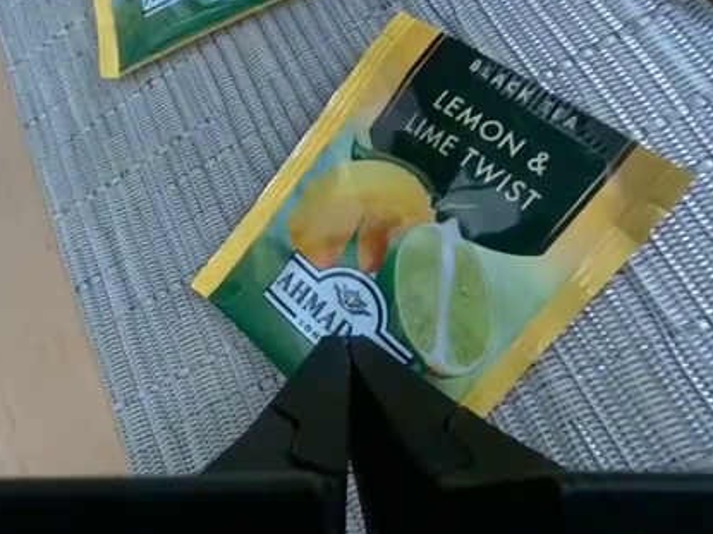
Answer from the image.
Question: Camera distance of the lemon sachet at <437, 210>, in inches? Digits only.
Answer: 4.1

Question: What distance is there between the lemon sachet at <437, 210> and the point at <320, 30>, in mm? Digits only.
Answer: 49

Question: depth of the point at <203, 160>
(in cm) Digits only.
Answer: 12.2

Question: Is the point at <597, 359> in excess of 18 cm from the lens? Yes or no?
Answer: no

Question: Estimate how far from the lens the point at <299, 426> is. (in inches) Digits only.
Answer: 2.7

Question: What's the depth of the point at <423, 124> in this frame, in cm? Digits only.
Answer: 10.8

